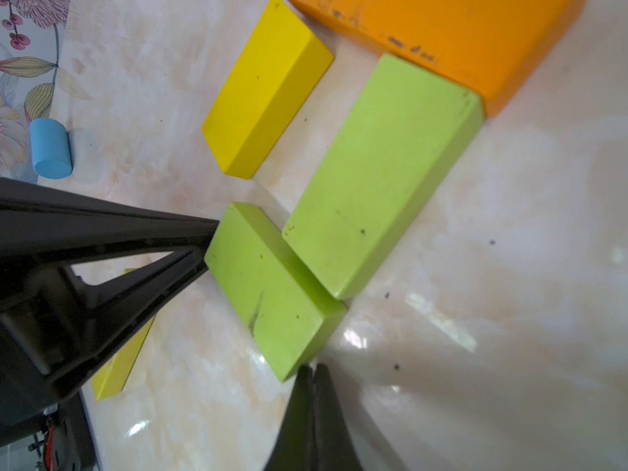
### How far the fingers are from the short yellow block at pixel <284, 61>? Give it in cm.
~10.9 cm

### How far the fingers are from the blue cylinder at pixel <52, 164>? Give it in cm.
~34.8 cm

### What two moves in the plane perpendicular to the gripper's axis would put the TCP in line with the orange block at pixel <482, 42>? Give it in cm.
3.7 cm right and 9.7 cm up

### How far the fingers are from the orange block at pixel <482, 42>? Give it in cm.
~10.4 cm

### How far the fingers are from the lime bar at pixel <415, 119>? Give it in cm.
~8.6 cm

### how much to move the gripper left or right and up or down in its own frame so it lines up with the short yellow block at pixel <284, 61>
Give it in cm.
1.3 cm left and 9.6 cm up

